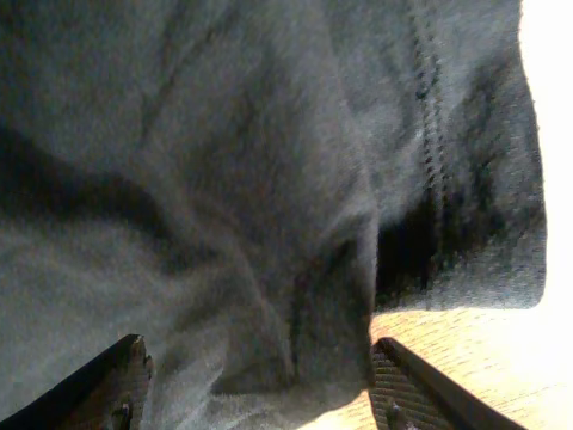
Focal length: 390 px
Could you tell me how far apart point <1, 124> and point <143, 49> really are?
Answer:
~5.2 cm
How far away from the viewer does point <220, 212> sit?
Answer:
~11.1 cm
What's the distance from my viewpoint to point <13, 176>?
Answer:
~11.3 cm
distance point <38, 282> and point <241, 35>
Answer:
~10.5 cm
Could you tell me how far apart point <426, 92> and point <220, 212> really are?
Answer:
~6.2 cm
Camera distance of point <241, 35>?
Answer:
~9.3 cm
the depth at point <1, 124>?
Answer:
~10.8 cm
